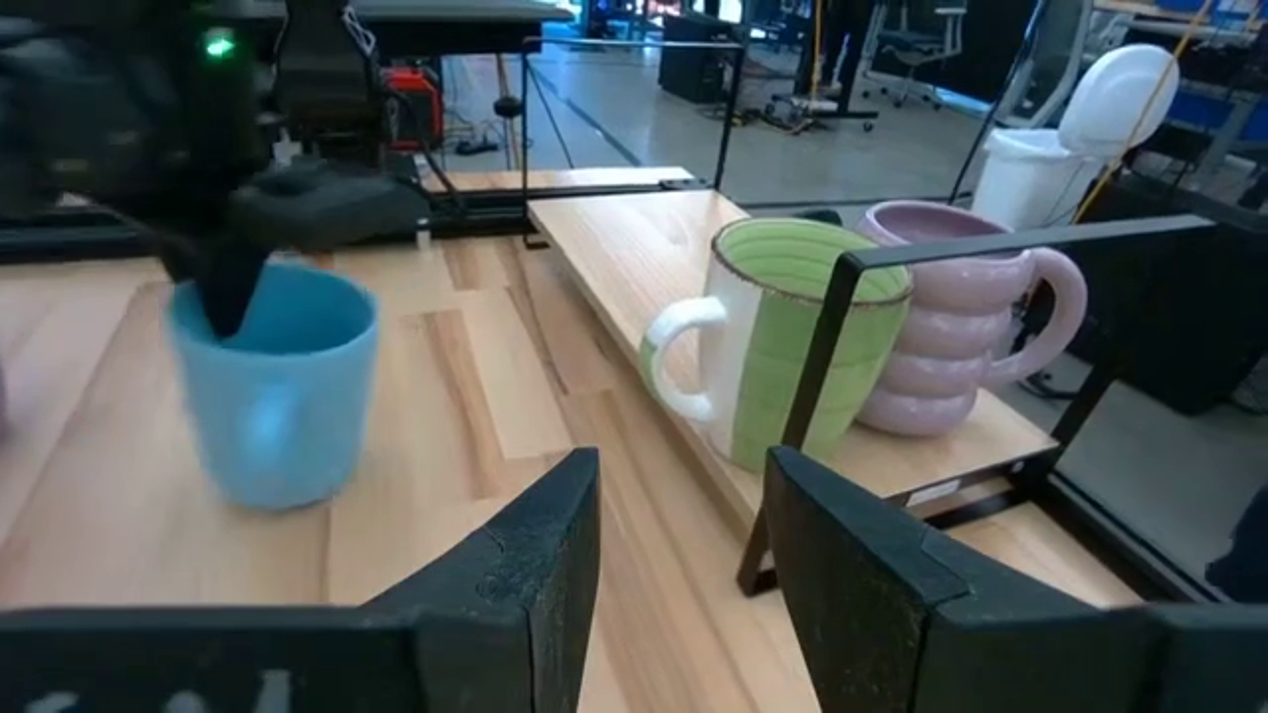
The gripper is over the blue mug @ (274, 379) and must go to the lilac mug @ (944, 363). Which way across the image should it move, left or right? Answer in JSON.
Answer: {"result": "right"}
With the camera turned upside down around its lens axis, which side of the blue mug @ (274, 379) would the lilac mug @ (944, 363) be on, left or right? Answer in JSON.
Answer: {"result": "left"}
